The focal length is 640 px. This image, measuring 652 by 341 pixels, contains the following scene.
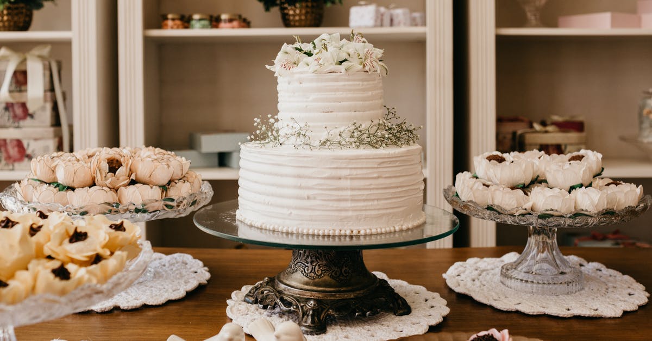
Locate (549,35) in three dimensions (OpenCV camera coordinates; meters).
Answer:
(0.76, -0.46, 2.20)

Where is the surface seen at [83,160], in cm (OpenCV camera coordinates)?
(-45, -2, 119)

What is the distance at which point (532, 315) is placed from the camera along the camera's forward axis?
1031mm

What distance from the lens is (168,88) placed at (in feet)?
8.33

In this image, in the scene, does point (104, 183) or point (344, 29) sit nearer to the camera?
point (104, 183)

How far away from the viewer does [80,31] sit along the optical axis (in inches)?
82.9

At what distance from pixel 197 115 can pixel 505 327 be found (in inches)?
71.7

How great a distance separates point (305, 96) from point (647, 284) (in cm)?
73

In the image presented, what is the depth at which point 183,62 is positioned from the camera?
253 cm

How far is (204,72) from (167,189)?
1439mm

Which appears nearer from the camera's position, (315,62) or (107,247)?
(107,247)

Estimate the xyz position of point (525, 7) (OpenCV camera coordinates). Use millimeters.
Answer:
(726, -595, 2342)

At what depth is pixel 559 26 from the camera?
90.9 inches

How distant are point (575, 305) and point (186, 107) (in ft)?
6.03

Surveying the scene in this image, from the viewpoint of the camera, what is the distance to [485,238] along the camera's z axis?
85.0 inches

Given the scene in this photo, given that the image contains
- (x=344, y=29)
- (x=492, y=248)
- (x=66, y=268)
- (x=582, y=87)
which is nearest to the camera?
(x=66, y=268)

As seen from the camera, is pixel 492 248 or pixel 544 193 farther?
pixel 492 248

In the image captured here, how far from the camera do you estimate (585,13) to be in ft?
8.17

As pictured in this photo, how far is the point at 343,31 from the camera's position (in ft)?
7.00

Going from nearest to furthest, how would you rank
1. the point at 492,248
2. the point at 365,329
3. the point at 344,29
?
the point at 365,329 < the point at 492,248 < the point at 344,29

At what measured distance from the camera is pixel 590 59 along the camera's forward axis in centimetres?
252

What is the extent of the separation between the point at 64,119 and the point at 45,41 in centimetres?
39

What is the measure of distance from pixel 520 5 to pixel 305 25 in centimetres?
86
